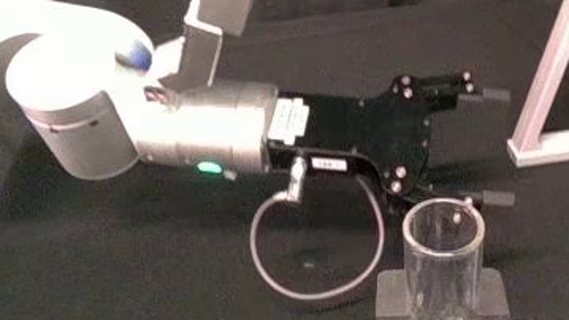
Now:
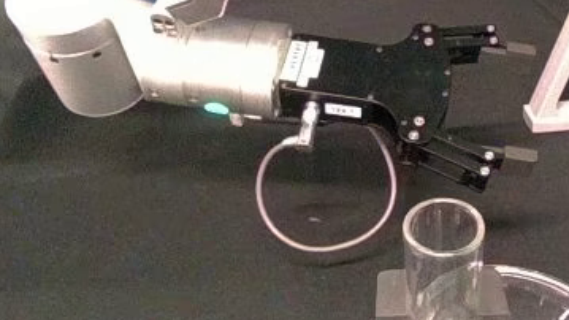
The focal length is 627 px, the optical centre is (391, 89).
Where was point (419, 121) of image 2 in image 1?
[400, 172]
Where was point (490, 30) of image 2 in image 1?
[466, 78]
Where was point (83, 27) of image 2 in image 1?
[80, 101]
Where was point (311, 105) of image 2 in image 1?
[298, 161]
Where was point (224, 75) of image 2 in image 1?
[215, 136]
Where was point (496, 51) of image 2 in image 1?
[473, 98]
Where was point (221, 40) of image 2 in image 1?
[210, 104]
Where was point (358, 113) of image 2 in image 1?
[344, 166]
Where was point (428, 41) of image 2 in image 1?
[408, 93]
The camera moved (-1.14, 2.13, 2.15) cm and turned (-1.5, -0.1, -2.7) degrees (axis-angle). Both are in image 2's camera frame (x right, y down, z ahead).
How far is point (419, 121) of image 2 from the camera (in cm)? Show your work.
Same point in image 1: (400, 172)
Lens distortion: small
With the camera's turn undone = (400, 172) rotated by (1.5, 0.1, 2.7) degrees = (398, 156)
Disparity in y = 156 - 121 = 35 px
Pixels from centre = 156 - 89 = 67 px
Depth = (focal length * move down - pixels from centre * move ahead) / disparity = (627 * 2.13 - 67 * 2.15) / 35 = (1335.51 - 144.05) / 35 = 1191.46 / 35 = 34.0 cm
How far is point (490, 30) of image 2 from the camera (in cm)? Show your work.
Same point in image 1: (466, 78)
Lens distortion: small
With the camera's turn undone = (466, 78) rotated by (1.5, 0.1, 2.7) degrees = (468, 65)
Disparity in y = 65 - 30 = 35 px
Pixels from centre = 65 - 89 = -24 px
Depth = (focal length * move down - pixels from centre * move ahead) / disparity = (627 * 2.13 - (-24) * 2.15) / 35 = (1335.51 - (-51.6)) / 35 = 1387.11 / 35 = 39.6 cm
